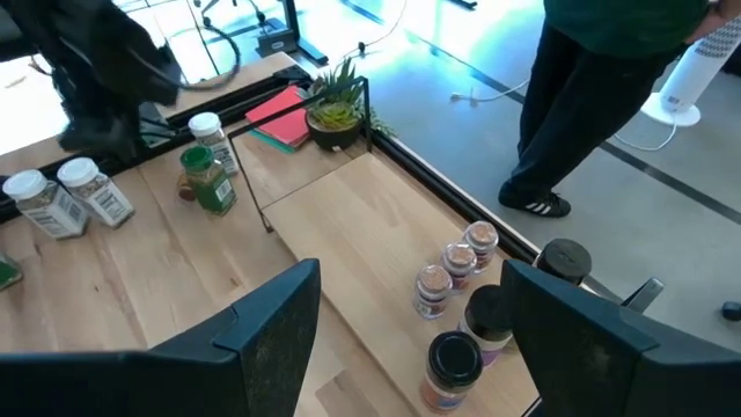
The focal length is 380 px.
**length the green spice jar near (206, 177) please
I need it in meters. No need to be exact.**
0.11 m.

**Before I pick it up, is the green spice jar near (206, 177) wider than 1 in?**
Yes.

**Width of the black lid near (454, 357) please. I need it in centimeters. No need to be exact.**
4 cm.

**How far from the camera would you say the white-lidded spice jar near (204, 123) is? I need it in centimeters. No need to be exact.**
56 cm.

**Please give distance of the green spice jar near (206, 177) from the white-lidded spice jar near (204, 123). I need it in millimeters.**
94 mm.

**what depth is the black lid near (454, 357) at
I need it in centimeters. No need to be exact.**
30 cm.

